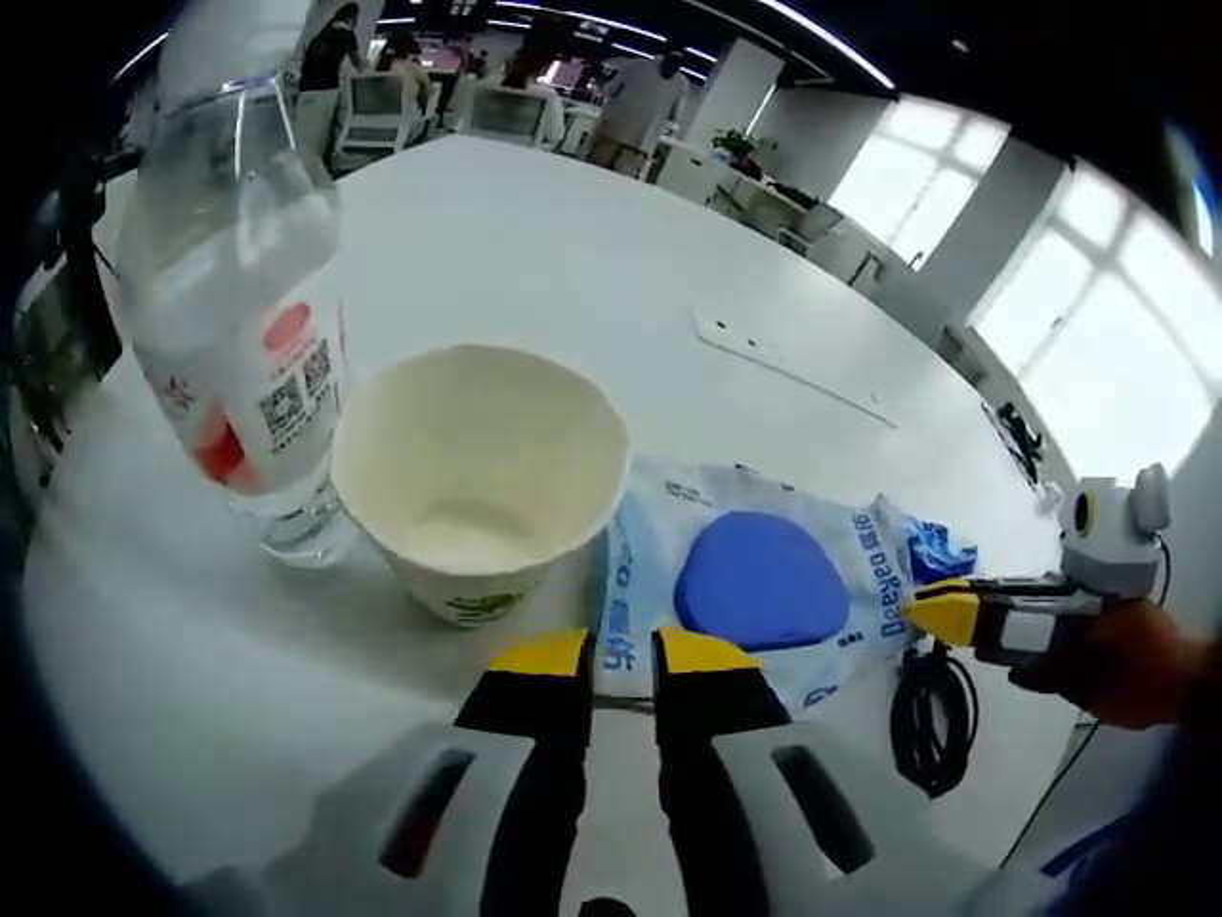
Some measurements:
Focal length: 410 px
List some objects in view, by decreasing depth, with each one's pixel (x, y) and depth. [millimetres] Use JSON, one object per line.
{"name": "white office chair", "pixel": [856, 258], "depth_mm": 2700}
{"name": "green potted plant", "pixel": [737, 146], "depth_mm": 2508}
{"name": "blue oval object", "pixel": [757, 581], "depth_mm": 178}
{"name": "white paper cup", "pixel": [474, 470], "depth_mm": 136}

